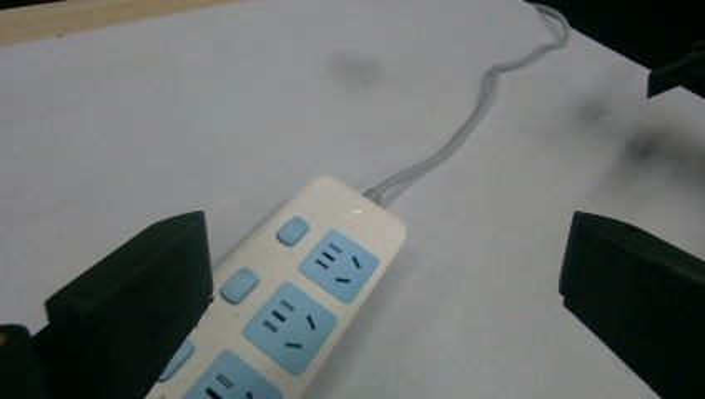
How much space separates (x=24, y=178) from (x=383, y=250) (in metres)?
0.229

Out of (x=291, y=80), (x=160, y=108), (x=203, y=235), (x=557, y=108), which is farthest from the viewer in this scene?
(x=557, y=108)

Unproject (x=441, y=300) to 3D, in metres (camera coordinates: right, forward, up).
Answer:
(0.057, 0.232, -0.065)

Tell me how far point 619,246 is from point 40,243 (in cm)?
26.8

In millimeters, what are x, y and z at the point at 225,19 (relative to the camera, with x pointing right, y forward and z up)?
(-130, 367, 185)

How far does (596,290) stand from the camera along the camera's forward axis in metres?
0.077

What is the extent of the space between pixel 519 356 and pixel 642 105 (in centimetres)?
39.5

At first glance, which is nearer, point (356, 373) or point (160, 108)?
point (356, 373)

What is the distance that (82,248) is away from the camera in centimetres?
20.8

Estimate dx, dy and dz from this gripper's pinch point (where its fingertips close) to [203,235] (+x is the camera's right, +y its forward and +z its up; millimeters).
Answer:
(-43, -32, -1)

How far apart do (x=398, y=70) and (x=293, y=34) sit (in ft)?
0.380

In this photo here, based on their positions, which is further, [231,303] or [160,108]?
[160,108]

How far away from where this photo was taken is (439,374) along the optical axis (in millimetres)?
204

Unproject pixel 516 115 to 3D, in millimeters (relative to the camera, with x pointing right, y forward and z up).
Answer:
(168, 370, 87)

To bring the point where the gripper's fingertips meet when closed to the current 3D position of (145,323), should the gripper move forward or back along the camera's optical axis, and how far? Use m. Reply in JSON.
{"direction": "back", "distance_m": 0.050}

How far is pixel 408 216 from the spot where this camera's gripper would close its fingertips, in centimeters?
15.6

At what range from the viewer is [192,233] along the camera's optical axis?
7.8 cm

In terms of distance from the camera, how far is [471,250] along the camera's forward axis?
0.260m

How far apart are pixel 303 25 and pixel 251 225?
25.5 centimetres

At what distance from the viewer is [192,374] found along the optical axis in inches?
6.04

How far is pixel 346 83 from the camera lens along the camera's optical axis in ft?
1.133

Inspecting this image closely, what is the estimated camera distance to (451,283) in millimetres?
241

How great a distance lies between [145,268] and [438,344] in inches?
7.45

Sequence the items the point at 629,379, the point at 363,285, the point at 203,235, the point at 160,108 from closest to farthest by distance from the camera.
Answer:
the point at 203,235
the point at 363,285
the point at 629,379
the point at 160,108

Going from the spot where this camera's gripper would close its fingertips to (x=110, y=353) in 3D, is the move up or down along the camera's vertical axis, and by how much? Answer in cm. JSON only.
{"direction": "down", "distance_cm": 1.7}

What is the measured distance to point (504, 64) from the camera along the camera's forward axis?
42.4 centimetres

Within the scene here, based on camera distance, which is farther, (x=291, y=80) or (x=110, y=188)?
(x=291, y=80)
